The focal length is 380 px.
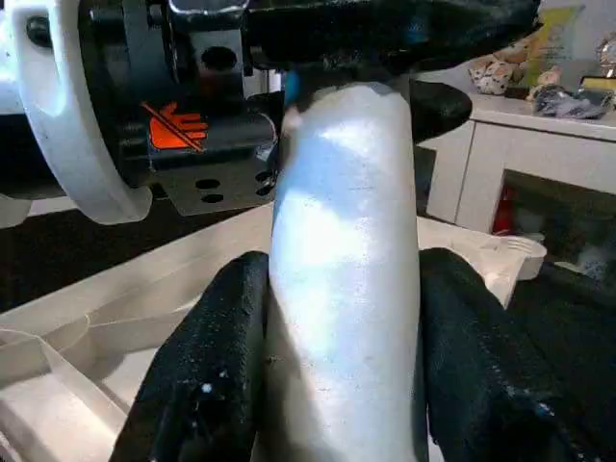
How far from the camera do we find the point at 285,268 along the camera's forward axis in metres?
0.088

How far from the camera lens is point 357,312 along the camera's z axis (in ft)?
0.261

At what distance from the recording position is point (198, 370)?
61mm

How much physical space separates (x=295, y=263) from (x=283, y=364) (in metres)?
0.022

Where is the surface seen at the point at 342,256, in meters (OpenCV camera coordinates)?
(0.007, 0.005, 0.084)

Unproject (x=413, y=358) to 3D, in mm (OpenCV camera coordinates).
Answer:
(22, 27, 81)

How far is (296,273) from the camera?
0.280 feet

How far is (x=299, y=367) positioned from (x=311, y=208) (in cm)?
3.6

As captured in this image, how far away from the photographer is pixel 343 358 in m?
0.076

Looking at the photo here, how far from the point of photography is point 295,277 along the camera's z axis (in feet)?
0.280

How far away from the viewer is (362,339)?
0.256ft

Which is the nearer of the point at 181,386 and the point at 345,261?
the point at 181,386

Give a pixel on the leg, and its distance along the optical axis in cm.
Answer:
(342,289), 8.1 cm

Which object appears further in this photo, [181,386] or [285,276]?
[285,276]

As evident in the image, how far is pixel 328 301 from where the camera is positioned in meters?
0.081

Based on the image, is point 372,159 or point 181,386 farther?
point 372,159
